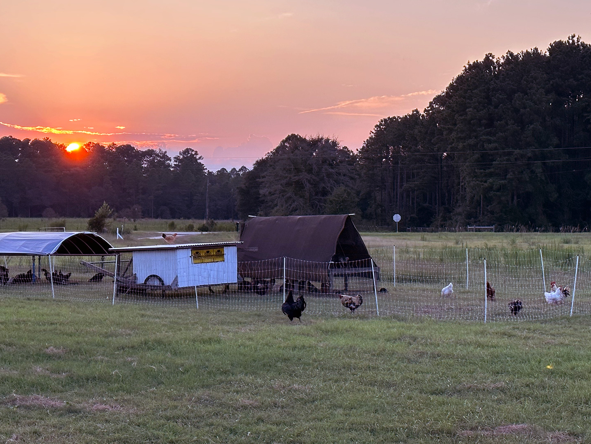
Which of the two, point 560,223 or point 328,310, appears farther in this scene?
point 560,223

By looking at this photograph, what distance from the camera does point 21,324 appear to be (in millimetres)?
11479

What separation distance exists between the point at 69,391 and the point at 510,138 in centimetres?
5668

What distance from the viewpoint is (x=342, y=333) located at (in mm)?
10916

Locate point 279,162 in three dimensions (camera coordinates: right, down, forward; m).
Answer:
(-1.44, -5.50, 58.05)

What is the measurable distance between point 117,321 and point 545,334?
7808mm

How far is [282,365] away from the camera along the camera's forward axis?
8.44 meters

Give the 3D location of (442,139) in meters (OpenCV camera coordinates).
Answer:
(15.89, -8.87, 67.69)

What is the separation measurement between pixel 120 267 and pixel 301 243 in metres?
7.07

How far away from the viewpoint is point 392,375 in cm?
793

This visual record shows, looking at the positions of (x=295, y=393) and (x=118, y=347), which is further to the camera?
(x=118, y=347)

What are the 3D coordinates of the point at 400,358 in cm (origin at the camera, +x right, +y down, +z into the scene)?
(149, 193, 888)

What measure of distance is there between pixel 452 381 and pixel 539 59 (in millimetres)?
61851

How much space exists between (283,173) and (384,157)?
22.5m

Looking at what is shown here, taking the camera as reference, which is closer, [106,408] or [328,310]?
[106,408]

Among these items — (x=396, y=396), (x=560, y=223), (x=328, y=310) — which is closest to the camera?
(x=396, y=396)

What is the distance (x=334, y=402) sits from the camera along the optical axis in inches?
269

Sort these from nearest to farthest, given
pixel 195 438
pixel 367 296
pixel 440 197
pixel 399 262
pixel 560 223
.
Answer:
pixel 195 438
pixel 367 296
pixel 399 262
pixel 560 223
pixel 440 197

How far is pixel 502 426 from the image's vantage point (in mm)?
5994

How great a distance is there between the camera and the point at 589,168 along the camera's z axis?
5849 cm

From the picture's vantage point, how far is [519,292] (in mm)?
17483

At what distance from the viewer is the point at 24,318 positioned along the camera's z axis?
1212 centimetres

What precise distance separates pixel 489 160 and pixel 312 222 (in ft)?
144
